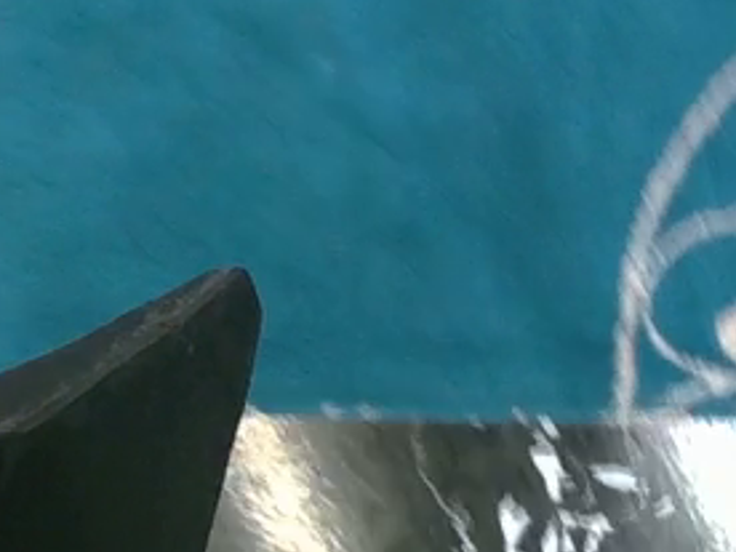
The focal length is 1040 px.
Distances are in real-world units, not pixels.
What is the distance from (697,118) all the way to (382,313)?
10.3cm

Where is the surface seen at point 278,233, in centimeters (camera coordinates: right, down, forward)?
(-2.3, -1.2, 29.4)

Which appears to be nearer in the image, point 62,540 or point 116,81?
point 62,540

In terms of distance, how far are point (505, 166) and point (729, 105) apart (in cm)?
6.6

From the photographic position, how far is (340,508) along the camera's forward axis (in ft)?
1.034

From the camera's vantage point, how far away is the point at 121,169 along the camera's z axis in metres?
0.300

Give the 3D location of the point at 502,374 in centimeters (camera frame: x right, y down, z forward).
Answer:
(3.7, 2.7, 28.4)

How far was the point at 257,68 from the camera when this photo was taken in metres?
0.295

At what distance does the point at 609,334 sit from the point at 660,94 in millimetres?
69

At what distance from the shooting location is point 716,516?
30.2 centimetres

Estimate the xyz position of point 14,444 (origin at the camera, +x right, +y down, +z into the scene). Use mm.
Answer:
(-28, 13, 93)

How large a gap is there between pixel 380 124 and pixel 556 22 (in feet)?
0.187

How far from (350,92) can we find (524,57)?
0.049m

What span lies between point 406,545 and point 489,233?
0.314 feet

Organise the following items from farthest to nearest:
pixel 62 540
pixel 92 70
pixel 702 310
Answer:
pixel 92 70, pixel 702 310, pixel 62 540

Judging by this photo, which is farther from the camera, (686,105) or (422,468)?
(422,468)

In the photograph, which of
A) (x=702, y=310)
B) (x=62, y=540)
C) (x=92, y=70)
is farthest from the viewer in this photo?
(x=92, y=70)

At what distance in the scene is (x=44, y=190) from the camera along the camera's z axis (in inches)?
11.93

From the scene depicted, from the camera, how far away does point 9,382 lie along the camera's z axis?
110mm

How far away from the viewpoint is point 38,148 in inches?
11.94

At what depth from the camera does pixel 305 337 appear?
0.292m

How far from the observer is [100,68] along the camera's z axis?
0.301m

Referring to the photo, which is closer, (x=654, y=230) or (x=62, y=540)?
(x=62, y=540)
